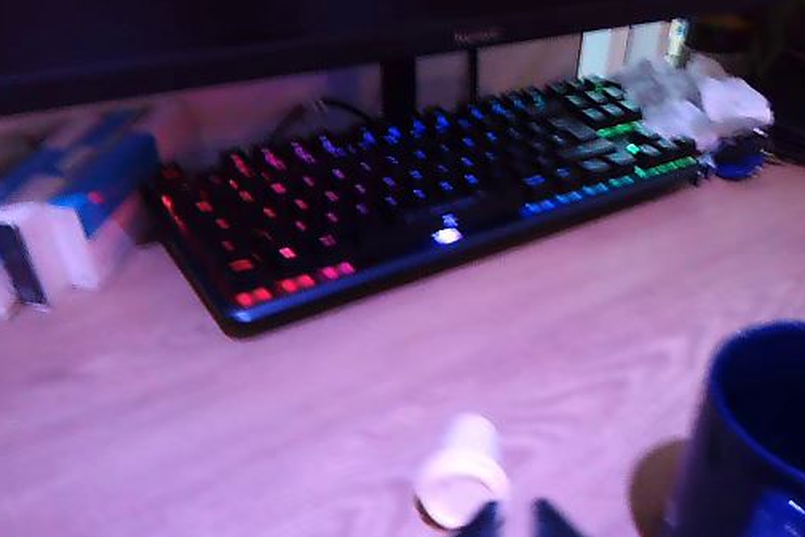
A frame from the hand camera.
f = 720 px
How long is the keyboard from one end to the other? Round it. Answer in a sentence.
The longest side of the keyboard is approximately 14 inches.
